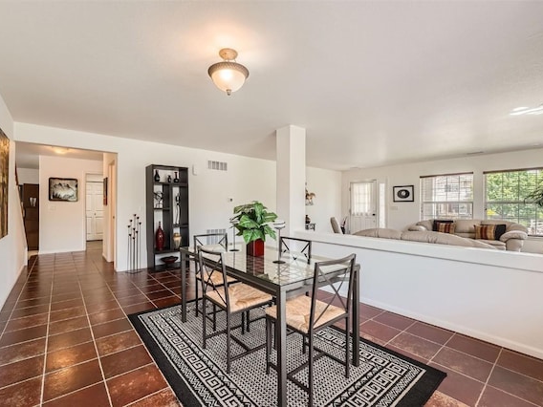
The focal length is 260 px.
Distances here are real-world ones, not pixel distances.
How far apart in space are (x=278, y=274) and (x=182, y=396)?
971 mm

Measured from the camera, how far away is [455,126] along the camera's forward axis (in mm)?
4107

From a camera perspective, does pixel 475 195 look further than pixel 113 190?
Yes

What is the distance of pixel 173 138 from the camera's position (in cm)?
473

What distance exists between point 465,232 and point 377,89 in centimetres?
537

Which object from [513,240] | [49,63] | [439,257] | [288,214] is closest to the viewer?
[49,63]

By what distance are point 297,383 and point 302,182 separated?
286 centimetres

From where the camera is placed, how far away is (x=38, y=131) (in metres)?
3.91

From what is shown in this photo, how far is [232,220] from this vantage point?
2.65 meters

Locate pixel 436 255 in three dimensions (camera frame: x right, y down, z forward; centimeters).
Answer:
(165, 52, 269)

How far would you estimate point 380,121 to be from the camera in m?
3.87

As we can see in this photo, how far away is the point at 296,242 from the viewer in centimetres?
388

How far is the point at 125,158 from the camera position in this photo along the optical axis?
474 cm

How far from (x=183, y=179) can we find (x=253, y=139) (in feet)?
5.54

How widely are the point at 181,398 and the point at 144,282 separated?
280cm

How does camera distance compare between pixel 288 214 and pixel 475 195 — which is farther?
pixel 475 195

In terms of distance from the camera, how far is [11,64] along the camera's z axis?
7.31ft

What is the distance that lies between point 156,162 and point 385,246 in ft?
14.2

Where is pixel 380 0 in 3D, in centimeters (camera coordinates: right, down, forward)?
(62, -117, 154)

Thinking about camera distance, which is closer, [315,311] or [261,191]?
[315,311]

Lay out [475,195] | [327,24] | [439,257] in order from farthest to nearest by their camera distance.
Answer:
1. [475,195]
2. [439,257]
3. [327,24]

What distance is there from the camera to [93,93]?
2774 millimetres

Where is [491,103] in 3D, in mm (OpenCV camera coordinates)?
(2594, -1178, 3177)
